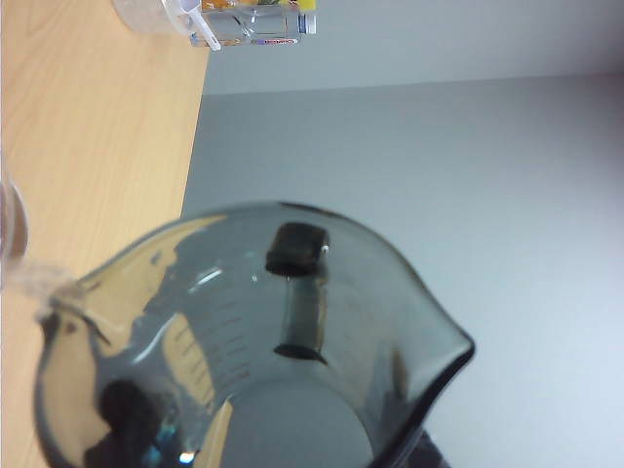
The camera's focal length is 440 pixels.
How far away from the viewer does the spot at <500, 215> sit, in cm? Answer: 178.6
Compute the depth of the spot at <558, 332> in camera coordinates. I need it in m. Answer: 1.531
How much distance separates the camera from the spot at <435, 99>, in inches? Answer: 84.7
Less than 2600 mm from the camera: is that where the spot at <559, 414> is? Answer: Yes
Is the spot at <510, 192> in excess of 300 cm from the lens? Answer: No
